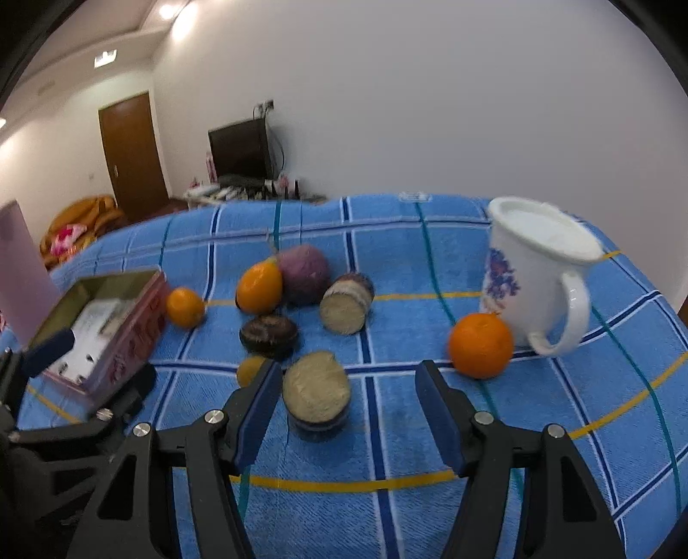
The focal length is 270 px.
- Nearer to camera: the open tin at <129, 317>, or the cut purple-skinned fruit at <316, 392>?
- The cut purple-skinned fruit
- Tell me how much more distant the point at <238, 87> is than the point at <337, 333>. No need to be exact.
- 47 inches
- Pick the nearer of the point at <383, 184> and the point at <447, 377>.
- The point at <447, 377>
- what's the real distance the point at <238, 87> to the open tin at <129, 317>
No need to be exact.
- 84 inches
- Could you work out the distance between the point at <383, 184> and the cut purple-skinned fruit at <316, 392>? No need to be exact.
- 51 inches
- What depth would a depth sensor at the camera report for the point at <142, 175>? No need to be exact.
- 112 inches
